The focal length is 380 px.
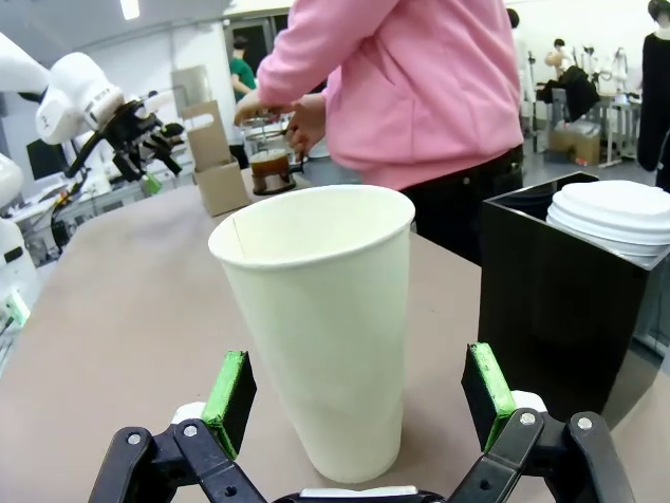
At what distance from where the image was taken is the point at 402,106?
515 millimetres

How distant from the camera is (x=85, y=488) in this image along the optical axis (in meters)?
0.206

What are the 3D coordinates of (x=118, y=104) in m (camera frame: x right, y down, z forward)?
(-0.388, -0.266, 0.581)

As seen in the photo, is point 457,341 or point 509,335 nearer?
point 509,335

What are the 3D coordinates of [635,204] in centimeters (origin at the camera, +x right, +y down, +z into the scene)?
(15.9, -2.6, 15.9)

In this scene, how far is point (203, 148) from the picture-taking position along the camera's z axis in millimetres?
766

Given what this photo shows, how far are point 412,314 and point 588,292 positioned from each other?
0.209 m

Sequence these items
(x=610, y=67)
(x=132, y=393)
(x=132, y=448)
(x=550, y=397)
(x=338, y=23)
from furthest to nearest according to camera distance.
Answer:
(x=610, y=67), (x=338, y=23), (x=132, y=393), (x=550, y=397), (x=132, y=448)

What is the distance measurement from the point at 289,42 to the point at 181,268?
1.212ft

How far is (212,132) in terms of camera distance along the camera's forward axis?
762 millimetres

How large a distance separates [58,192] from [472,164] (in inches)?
107.52

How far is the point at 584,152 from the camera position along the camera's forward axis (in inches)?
140.87

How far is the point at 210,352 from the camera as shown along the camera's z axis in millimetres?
348

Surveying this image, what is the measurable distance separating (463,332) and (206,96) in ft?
21.088

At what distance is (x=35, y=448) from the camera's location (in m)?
0.239

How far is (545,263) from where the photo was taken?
6.94 inches

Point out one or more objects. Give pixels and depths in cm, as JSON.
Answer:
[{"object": "jug", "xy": [271, 167], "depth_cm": 80.3}, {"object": "cup", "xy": [316, 325], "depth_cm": 13.9}]

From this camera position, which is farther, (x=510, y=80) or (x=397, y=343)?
(x=510, y=80)
